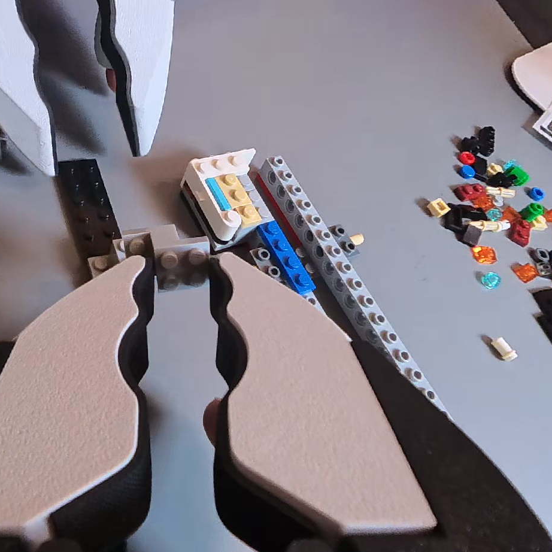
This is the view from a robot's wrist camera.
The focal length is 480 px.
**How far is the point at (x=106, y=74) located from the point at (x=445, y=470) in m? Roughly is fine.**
0.21 meters

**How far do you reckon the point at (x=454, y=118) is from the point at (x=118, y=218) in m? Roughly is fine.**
0.22 meters

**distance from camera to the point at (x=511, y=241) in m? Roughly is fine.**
0.28 meters

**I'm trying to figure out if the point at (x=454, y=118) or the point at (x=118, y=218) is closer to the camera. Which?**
the point at (x=118, y=218)

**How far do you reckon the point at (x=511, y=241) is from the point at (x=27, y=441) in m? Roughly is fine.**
0.27 meters

